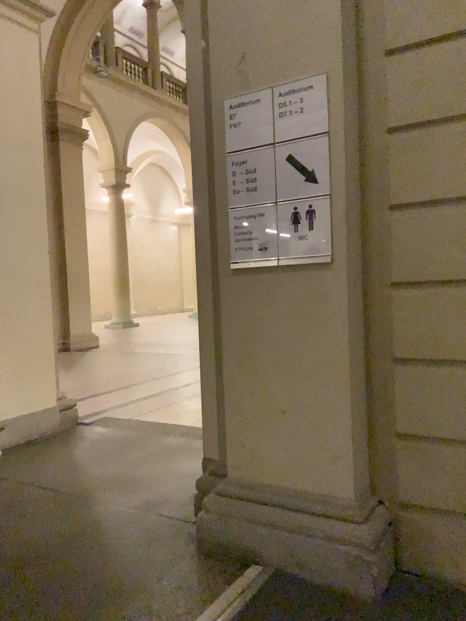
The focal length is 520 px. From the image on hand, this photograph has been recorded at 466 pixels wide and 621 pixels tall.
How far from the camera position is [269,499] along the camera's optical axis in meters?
2.01

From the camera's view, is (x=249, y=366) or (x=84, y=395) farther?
(x=84, y=395)

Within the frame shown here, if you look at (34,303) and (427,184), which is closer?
(427,184)

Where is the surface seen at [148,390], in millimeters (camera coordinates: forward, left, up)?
(4996, 813, -842)

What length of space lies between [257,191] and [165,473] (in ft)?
5.90

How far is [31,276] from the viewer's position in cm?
378

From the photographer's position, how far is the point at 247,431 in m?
2.09

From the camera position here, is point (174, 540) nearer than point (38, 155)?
Yes

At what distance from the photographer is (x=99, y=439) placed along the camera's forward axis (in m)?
3.70

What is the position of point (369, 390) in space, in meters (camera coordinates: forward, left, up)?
(2.00, -0.53, -0.34)

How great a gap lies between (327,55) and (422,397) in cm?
128

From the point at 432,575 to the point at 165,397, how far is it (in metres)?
3.23

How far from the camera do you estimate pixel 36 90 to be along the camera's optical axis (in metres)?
3.87

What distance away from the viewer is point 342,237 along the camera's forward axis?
1.86 meters

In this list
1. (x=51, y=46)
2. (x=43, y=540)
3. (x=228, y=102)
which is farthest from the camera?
(x=51, y=46)

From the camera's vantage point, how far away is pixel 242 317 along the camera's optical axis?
208 cm

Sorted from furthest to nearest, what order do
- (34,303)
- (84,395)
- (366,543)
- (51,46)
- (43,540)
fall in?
(84,395)
(51,46)
(34,303)
(43,540)
(366,543)

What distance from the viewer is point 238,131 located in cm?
203

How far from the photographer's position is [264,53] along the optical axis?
1973 mm

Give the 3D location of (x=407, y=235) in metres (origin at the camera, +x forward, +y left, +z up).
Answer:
(1.89, -0.64, 0.25)

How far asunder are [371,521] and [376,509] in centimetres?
8

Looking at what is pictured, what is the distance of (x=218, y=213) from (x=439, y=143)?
40.2 inches

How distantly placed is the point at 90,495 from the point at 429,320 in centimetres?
194
